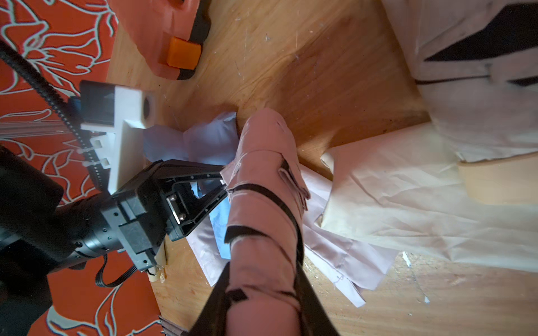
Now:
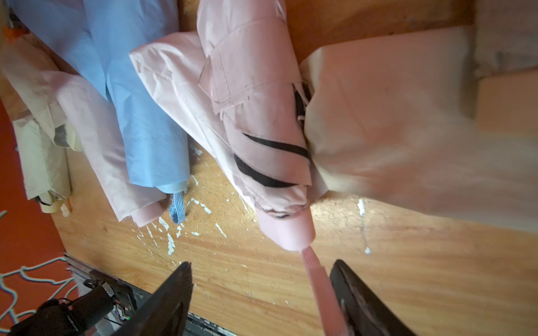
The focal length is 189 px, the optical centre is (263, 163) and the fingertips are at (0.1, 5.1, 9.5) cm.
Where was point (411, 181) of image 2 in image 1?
[430, 235]
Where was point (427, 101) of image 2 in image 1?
[423, 174]
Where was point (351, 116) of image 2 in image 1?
[365, 194]
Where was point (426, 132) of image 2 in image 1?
[430, 195]
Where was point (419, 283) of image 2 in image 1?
[492, 333]
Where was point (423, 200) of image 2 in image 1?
[445, 249]
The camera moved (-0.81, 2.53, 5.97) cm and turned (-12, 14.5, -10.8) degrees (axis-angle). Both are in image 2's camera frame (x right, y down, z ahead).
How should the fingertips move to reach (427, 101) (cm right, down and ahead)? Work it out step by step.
Match in image 1: (423, 174)
Lens distortion: small
Without the rotation = (423, 174) rotated by (12, -14.5, 10.8) degrees = (353, 157)
Parallax in x = 353 − 427 = -74 px
Pixels from centre = 353 − 263 = 90 px
Depth = (focal length × move right − pixels from centre × move ahead) ÷ parallax = (189 × (-0.81) − 90 × 5.97) ÷ (-74) = (-153.09 − 537.3) ÷ (-74) = -690.39 ÷ (-74) = 9.3 cm
Right of the camera ≈ 8.1 cm
Down from the camera ≈ -2.9 cm
Offset = (right, down, depth) − fingertips = (8.1, -2.9, 9.3) − (0.1, 5.1, 9.5) = (8.0, -8.0, -0.2) cm
If I closed now, would that point be between the fingertips? no
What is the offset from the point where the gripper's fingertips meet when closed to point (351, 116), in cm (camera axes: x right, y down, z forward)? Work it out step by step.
Match in image 1: (365, 194)
Lens distortion: small, but non-square pixels can throw off triangulation
Depth by eye ≈ 9.4 cm
Right of the camera = (x − centre x) × depth ÷ focal length = (351 − 263) × 9.4 ÷ 189 = 4.4 cm
Down from the camera = (y − centre y) × depth ÷ focal length = (116 − 163) × 9.4 ÷ 189 = -2.3 cm
Offset = (right, down, depth) − fingertips = (4.4, -2.3, 9.4) − (0.1, 5.1, 9.5) = (4.3, -7.4, -0.1) cm
If I closed now, would that point be between the fingertips? no
